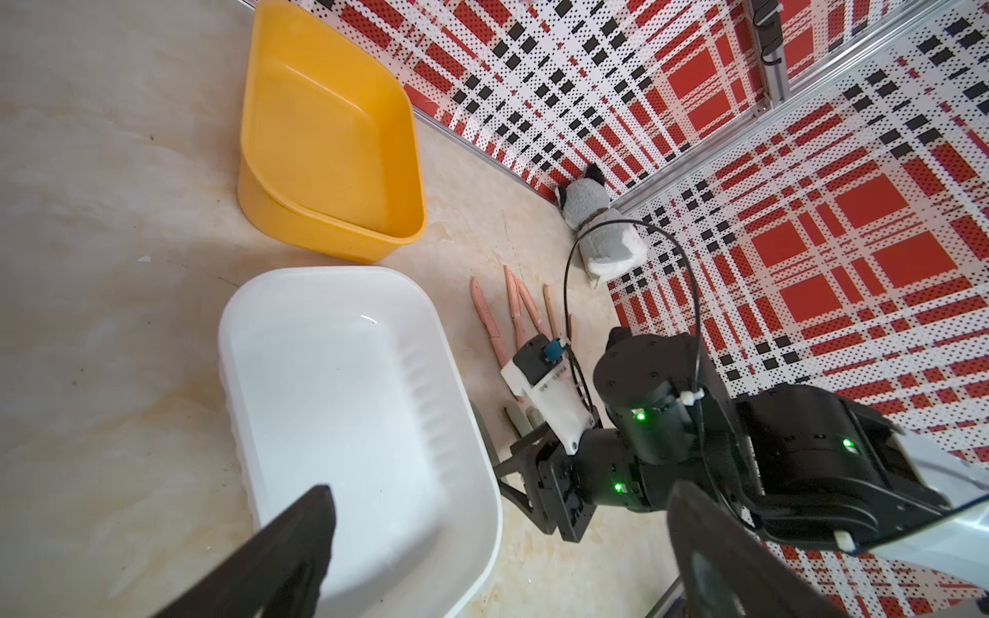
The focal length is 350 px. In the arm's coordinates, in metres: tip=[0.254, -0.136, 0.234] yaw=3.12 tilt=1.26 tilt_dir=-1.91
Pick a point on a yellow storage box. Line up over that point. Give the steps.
Yellow storage box: pixel (331, 181)
Where the gripper would land: (256, 552)
Offset right in the picture: about -0.050 m, after correcting for the viewing angle (in raw pixels, the point is right of the landing spot)
Offset up in the picture: about 0.311 m
Picture right, in the arm's axes = (cos(yaw), sin(yaw)) = (cos(3.12), sin(3.12)) = (-1.000, 0.022)
Picture up, in the arm's axes = (-sin(yaw), cos(yaw)) = (-0.022, -1.000)
Move = offset right * picture right + offset up * picture up = -0.050 * (-1.000, 0.022) + 0.311 * (-0.022, -1.000) = (0.043, -0.312) m
Goal = tip + move = (0.254, -0.136) + (0.043, -0.312) = (0.297, -0.448) m
Length of the move = sqrt(0.043^2 + (-0.312)^2) = 0.315 m
Lined up before the move (within 0.02 m)? 0.315 >= 0.02, so no
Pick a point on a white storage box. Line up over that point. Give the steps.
White storage box: pixel (348, 404)
Where the gripper would land: (256, 552)
Offset right in the picture: about 0.032 m
Offset up in the picture: about 0.101 m
Picture right, in the arm's axes = (cos(yaw), sin(yaw)) = (cos(3.12), sin(3.12)) = (-1.000, 0.022)
Picture up, in the arm's axes = (-sin(yaw), cos(yaw)) = (-0.022, -1.000)
Move = offset right * picture right + offset up * picture up = 0.032 * (-1.000, 0.022) + 0.101 * (-0.022, -1.000) = (-0.034, -0.100) m
Goal = tip + move = (0.254, -0.136) + (-0.034, -0.100) = (0.220, -0.236) m
Length of the move = sqrt((-0.034)^2 + (-0.100)^2) = 0.106 m
Lined up before the move (within 0.02 m)? 0.106 >= 0.02, so no
